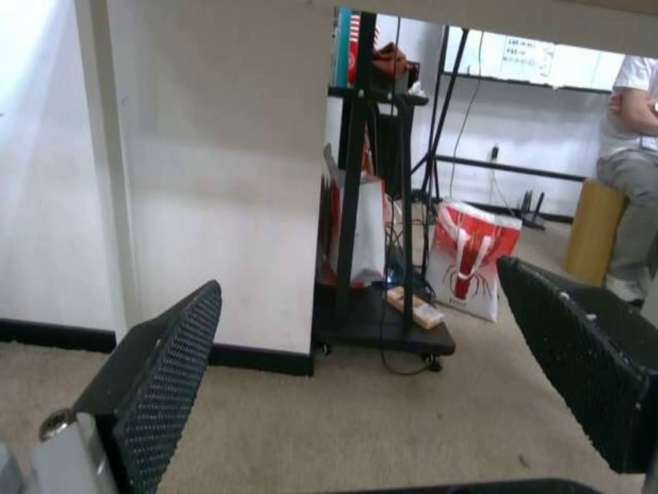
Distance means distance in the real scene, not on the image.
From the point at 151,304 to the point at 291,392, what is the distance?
1.281 ft

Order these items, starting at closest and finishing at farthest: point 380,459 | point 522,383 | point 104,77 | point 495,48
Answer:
1. point 104,77
2. point 380,459
3. point 522,383
4. point 495,48

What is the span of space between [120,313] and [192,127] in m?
0.352

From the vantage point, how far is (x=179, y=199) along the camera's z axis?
77.1 centimetres

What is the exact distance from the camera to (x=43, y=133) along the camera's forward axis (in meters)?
0.732

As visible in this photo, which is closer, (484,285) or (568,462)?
(568,462)

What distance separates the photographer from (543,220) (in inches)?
111.48

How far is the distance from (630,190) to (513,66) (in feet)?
3.644

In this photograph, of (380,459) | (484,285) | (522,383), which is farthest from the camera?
(484,285)

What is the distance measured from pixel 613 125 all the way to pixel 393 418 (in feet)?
5.738

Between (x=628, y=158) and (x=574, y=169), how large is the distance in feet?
4.563

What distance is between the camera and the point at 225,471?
2.118 ft

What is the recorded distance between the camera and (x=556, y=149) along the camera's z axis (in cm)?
276.9

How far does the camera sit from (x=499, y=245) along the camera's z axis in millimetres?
1212

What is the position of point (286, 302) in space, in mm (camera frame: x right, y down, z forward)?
(-104, 97, 846)

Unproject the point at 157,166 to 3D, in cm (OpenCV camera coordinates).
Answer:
(-38.4, -14.5, 75.1)

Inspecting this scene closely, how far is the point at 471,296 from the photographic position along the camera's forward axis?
1279 millimetres

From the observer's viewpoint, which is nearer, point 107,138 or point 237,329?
point 107,138

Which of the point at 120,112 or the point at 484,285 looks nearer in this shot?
the point at 120,112

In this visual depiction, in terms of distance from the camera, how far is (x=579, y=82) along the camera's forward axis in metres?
2.394

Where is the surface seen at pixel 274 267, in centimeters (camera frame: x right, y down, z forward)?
(-13.1, 3.0, 82.1)

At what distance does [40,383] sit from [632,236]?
2274mm

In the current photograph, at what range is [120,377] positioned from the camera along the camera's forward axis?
0.074 m
